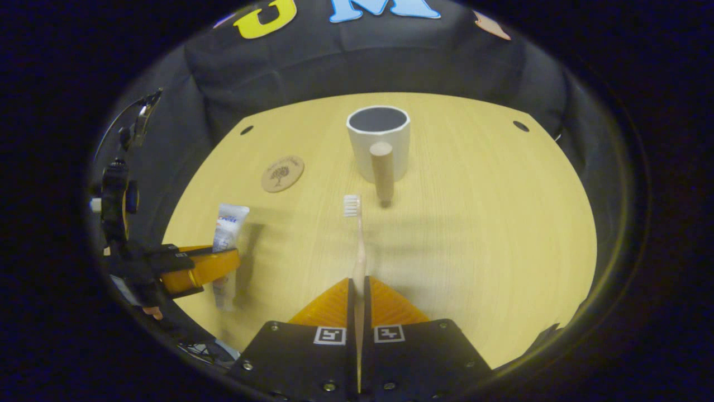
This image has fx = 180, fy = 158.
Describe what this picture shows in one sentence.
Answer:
Over a table, one gripper holds a toothbrush and another at the left holds a toothpaste tube, with a mug and a round coaster nearby.
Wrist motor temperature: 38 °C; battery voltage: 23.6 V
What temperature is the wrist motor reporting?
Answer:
The wrist motor is at 38 °C.
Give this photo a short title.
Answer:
Two grippers getting ready to brush
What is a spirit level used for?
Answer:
It is used to check whether a surface is perfectly horizontal or vertical.
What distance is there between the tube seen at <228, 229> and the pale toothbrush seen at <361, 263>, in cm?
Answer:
Around 16.4 centimetres.
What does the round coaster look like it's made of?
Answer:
It looks like cork or wood.
